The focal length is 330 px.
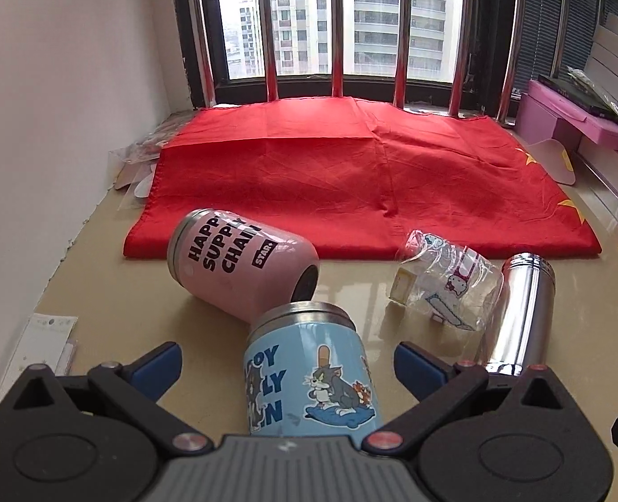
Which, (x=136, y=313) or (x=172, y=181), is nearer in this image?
(x=136, y=313)

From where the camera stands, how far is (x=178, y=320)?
28.5cm

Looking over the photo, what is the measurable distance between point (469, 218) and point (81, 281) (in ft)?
1.55

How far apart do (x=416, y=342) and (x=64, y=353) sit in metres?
0.33

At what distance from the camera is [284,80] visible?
24.42 inches

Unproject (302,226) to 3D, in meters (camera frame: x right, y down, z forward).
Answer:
(-0.008, -0.027, 0.368)

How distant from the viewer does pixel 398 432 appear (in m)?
0.06

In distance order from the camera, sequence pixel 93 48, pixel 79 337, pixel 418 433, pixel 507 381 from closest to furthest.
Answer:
pixel 418 433, pixel 507 381, pixel 79 337, pixel 93 48

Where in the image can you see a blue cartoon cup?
(313, 375)

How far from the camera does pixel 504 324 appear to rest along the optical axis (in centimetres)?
21.5

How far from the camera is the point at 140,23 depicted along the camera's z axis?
1.610ft

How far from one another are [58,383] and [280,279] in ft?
0.57

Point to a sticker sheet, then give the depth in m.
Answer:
[45, 344], 0.251 m

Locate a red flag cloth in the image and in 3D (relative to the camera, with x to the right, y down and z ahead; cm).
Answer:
[358,179], at (6.2, -8.9, 40.8)

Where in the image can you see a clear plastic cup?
(447, 282)

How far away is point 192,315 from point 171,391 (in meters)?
0.08

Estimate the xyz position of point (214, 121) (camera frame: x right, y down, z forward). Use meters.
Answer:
(-0.156, -0.218, 0.515)

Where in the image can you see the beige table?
(112, 322)

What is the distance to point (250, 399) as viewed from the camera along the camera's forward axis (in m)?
0.18

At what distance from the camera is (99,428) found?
0.05 meters

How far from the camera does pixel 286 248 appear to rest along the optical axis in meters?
0.24

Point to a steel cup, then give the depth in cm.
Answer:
(523, 308), 21.9 cm

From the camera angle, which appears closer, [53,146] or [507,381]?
[507,381]
